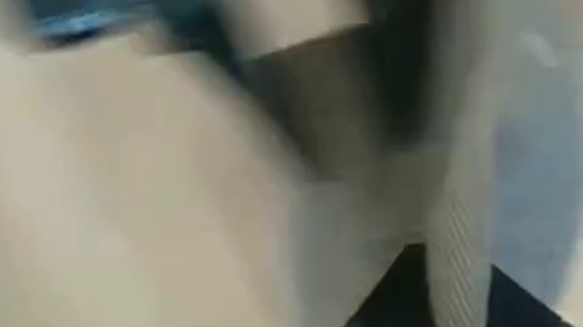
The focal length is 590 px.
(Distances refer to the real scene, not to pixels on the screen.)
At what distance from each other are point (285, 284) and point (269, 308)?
0.015 meters

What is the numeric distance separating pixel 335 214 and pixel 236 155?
0.218 ft

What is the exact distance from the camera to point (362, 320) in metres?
0.075

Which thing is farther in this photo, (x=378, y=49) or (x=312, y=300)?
(x=312, y=300)

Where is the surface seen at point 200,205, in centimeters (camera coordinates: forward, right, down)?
(34.1, -5.0, 2.4)

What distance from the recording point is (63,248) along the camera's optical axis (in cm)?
33.9

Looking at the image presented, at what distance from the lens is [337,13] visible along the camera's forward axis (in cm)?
36.5

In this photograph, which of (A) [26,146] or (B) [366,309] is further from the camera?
(A) [26,146]

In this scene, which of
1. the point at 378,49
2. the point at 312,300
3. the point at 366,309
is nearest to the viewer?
the point at 366,309

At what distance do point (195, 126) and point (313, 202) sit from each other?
0.267 ft

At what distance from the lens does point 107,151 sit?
35.0cm

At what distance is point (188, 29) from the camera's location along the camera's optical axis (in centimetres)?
20.0

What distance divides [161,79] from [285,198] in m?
0.101

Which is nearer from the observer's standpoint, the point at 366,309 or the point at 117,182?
the point at 366,309

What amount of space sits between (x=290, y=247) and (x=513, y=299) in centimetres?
26.0

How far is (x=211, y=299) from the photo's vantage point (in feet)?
1.081

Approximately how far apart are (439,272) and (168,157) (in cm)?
27.8

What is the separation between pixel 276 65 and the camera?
359 millimetres

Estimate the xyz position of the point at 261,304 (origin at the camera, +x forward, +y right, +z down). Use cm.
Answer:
(32.8, -1.6, 7.8)

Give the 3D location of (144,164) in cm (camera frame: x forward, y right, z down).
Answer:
(34.8, -8.1, 0.1)

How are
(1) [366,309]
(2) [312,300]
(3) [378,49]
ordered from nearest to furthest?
(1) [366,309] → (3) [378,49] → (2) [312,300]

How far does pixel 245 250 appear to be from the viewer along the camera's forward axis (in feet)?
1.098

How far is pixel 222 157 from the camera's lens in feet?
1.139
